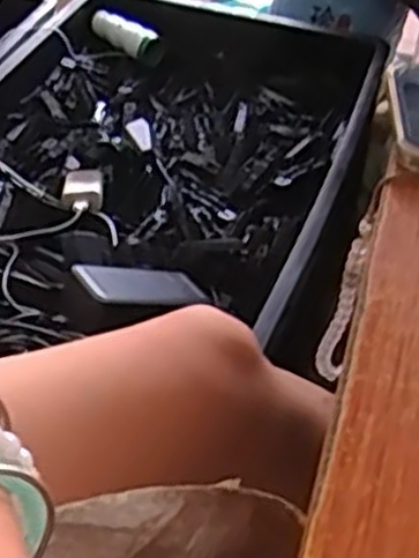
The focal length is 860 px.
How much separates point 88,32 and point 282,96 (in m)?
0.285

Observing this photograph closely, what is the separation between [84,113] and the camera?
3.324 feet

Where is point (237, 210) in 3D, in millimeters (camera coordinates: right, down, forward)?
(29, -71, 898)

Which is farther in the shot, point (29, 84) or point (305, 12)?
point (305, 12)

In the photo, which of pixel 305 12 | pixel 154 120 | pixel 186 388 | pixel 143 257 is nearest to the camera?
pixel 186 388

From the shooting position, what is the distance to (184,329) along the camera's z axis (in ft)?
1.532

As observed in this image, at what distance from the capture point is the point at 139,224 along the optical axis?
2.918ft

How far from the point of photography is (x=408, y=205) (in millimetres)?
386

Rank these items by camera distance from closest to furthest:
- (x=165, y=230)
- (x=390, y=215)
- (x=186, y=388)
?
1. (x=390, y=215)
2. (x=186, y=388)
3. (x=165, y=230)

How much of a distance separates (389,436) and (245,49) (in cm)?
85.7

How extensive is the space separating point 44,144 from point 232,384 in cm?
57.5

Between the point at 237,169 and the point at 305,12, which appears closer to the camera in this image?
the point at 237,169

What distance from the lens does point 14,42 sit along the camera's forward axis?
105.9 centimetres

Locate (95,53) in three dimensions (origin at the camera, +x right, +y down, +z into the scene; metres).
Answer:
(-0.149, -0.292, 1.100)

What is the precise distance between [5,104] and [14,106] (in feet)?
0.040

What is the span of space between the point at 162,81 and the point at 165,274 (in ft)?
1.252

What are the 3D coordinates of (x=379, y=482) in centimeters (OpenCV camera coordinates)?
(5.5, 6.5, 29.0)

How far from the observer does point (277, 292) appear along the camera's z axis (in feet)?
2.460

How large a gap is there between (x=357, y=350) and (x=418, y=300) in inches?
1.45

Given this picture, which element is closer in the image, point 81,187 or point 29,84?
point 81,187

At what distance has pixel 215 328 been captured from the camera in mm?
474

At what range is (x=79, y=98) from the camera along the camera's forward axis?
3.366 ft

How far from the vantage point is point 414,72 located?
44.1 centimetres
